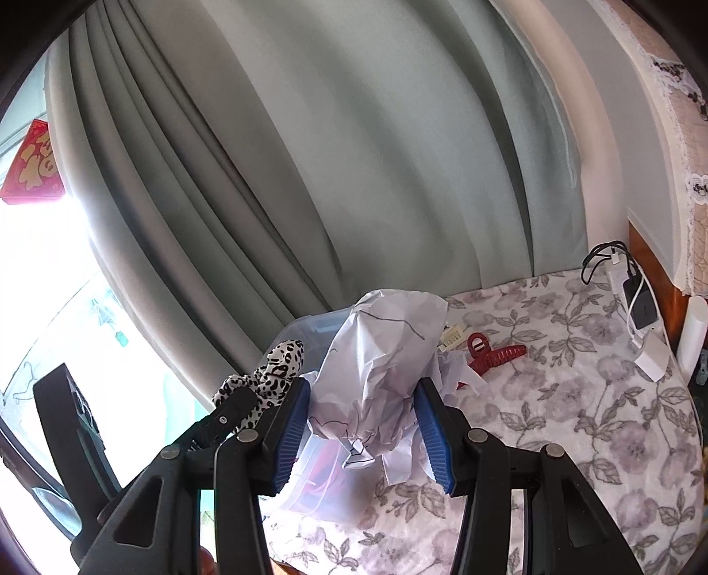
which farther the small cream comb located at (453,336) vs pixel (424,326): The small cream comb located at (453,336)
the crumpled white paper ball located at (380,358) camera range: 4.2 in
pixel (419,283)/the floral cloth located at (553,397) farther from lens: Pixel (419,283)
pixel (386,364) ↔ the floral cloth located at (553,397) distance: 12.3 in
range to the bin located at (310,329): 18.5 in
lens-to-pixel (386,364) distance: 4.3 in
